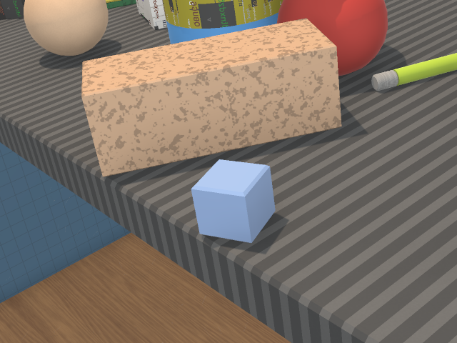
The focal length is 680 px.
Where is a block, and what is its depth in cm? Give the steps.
Pixel: (234, 200)
Edges: (228, 238), (237, 161)
Apparent size = √((237 − 228)² + (238 − 161)²) = 78 px
Physical size ≈ 3.5 cm
Depth = focal length × physical size ÷ apparent size = 680 × 3.5 ÷ 78 = 30.5 cm
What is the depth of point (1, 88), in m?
0.512
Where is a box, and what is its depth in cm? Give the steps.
Pixel: (211, 95)
Edges: (87, 120), (337, 68)
Apparent size = √((337 − 87)² + (120 − 68)²) = 255 px
Physical size ≈ 13.4 cm
Depth = focal length × physical size ÷ apparent size = 680 × 13.4 ÷ 255 = 35.7 cm
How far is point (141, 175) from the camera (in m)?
0.361
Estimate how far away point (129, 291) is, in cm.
139.4
